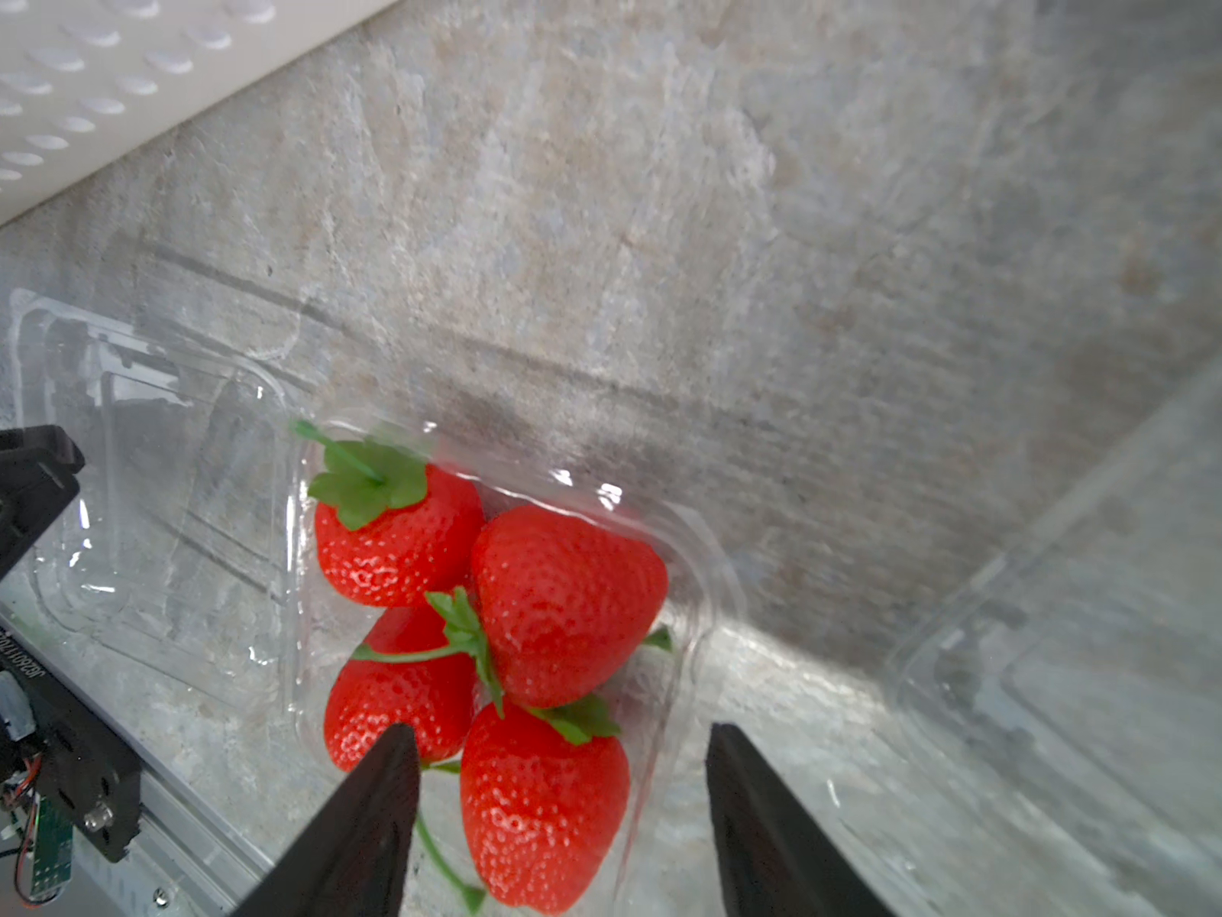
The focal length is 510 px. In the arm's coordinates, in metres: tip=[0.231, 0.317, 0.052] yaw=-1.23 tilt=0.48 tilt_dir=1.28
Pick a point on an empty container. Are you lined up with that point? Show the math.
Empty container: at (1059, 675)
Going straight down, the gripper lands at: (605, 696)
Gap right in the picture: about 0.084 m
Gap up in the picture: about 0.010 m
Picture right, in the arm's axes = (cos(yaw), sin(yaw)) = (cos(-1.23), sin(-1.23)) = (0.334, -0.942)
Picture up, in the arm's axes = (-sin(yaw), cos(yaw)) = (0.942, 0.334)
Move = gap right * picture right + gap up * picture up = 0.084 * (0.334, -0.942) + 0.010 * (0.942, 0.334) = (0.037, -0.076) m
Target = tip + move = (0.231, 0.317) + (0.037, -0.076) = (0.268, 0.241) m
Distance to move = sqrt(0.037^2 + (-0.076)^2) = 0.085 m
Lined up (within 0.02 m)? 0.085 >= 0.02, so no
